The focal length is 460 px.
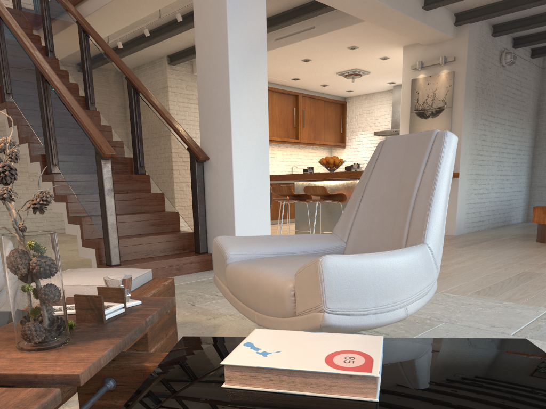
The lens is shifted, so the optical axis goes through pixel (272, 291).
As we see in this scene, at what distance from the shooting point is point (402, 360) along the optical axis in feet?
3.67

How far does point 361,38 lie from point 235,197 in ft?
13.4

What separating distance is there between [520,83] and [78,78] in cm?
710

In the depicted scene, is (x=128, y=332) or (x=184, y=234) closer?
(x=128, y=332)

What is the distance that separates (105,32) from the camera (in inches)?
249

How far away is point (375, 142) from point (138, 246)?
8048mm

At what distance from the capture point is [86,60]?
534 cm

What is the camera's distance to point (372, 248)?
89.0 inches

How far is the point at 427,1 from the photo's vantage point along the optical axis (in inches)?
227

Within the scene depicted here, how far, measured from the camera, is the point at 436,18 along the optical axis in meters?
6.07

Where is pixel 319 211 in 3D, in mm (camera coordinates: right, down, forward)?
(609, -1038, 6070)

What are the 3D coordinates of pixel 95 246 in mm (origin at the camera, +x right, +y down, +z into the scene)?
(-1479, -374, 3879)

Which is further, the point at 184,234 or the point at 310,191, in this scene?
the point at 310,191

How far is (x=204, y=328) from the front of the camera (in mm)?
2577

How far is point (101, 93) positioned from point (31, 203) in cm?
499

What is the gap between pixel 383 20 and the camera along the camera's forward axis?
18.8 feet

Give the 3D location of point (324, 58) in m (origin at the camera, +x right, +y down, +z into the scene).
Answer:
(0.84, -3.82, 7.61)

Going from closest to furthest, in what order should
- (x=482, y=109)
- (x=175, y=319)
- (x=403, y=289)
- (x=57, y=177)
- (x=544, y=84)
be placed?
(x=403, y=289), (x=175, y=319), (x=57, y=177), (x=482, y=109), (x=544, y=84)

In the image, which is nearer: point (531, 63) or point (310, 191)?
point (310, 191)

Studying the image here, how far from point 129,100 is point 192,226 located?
5.11 ft

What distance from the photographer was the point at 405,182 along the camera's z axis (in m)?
2.14

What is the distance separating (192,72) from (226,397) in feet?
28.7

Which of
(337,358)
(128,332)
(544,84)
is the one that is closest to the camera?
(337,358)
